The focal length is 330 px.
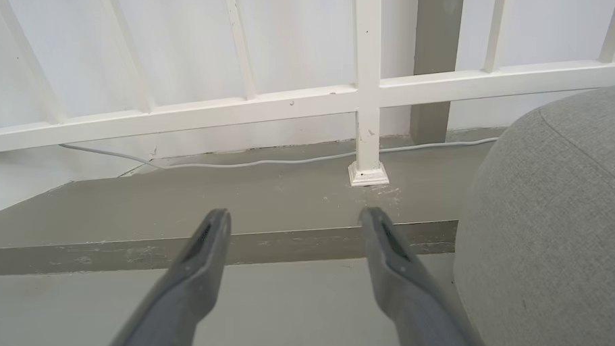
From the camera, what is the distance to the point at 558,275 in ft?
0.70

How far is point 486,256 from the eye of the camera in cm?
30.8

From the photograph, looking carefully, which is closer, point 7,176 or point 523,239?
point 523,239

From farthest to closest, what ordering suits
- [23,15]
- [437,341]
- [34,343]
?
[23,15], [34,343], [437,341]

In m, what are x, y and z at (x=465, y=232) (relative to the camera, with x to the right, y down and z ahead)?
(0.167, 0.064, 0.363)

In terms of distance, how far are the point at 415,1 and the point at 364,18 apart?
0.30 meters

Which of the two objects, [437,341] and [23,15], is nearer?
[437,341]

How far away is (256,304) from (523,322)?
1.222ft

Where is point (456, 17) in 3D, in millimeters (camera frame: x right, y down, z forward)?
(289, -302, 682)

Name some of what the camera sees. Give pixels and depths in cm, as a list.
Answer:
- white railing [368,71]: 54.7 cm
- low step [189,206]: 64.1 cm
- grey cushion [607,233]: 19.2 cm

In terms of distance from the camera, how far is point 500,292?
27.8 centimetres

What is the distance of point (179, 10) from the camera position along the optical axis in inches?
28.37

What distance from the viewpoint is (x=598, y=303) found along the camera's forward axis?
0.18m

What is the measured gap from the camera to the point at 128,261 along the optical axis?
587 millimetres

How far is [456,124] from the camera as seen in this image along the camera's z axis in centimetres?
80.1

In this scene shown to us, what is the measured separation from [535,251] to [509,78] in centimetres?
40.0

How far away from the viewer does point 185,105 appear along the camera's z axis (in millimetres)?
597

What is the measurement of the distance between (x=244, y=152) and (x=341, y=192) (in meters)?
0.32
